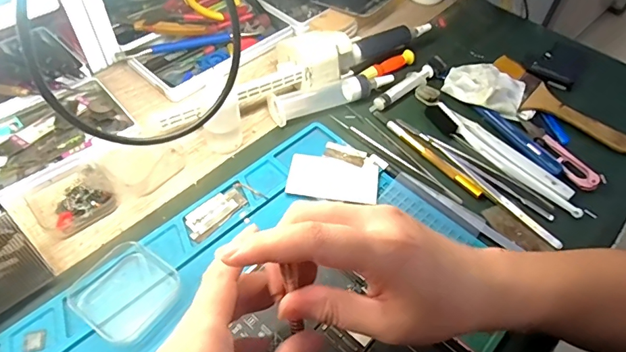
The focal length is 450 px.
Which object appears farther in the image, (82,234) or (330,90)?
(330,90)

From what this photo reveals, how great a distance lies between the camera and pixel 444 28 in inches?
22.47

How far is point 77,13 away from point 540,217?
0.473m

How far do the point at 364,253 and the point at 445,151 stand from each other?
0.804 ft

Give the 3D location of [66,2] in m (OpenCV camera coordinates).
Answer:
(-0.233, -0.165, 0.427)

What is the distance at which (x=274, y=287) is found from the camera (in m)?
0.253

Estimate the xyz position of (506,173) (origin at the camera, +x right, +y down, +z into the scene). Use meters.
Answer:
(0.182, -0.002, 0.419)

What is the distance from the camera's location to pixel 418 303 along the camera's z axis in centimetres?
23.0

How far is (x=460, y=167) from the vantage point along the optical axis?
16.57 inches

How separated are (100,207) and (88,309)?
3.53 inches

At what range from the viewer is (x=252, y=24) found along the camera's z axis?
538mm

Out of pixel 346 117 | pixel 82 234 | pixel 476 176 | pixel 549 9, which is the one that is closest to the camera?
pixel 82 234

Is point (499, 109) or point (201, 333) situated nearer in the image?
point (201, 333)

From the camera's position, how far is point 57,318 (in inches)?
12.46

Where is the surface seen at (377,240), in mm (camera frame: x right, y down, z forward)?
(32, 32, 221)

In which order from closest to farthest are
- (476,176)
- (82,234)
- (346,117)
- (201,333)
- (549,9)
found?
(201,333)
(82,234)
(476,176)
(346,117)
(549,9)

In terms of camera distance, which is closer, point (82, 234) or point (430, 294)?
point (430, 294)

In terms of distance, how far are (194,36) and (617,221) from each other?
471 millimetres

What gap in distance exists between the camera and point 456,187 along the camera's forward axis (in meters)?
0.409

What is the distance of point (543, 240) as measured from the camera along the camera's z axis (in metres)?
0.375

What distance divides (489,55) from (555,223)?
0.768 feet

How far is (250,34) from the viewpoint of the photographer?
1.743 ft

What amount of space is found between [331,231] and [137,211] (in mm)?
229
